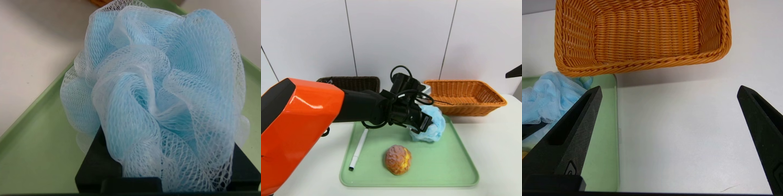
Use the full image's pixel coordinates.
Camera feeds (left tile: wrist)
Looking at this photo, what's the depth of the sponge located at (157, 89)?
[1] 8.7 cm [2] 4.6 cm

[1]

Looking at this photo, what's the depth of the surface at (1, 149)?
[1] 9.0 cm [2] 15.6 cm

[2]

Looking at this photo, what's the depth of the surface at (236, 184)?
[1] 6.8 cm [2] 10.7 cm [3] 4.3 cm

[1]

